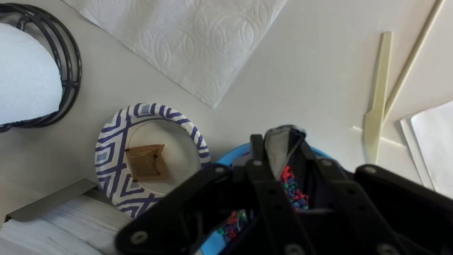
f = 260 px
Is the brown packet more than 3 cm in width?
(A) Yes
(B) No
(A) Yes
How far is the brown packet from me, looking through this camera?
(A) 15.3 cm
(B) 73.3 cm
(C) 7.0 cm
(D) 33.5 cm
(D) 33.5 cm
